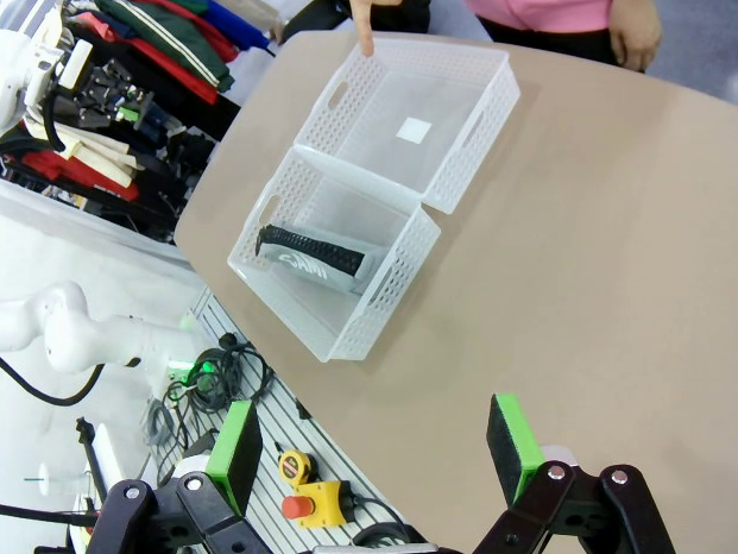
est. distance point (701, 367) to point (580, 126) (cm) = 30
range to point (283, 202) (cm) = 68
point (654, 309) depth estimate (cm) = 35
depth diff point (63, 172) - point (701, 367) (cm) = 127
straight-line distance point (63, 172) to point (283, 202) (cm) = 157
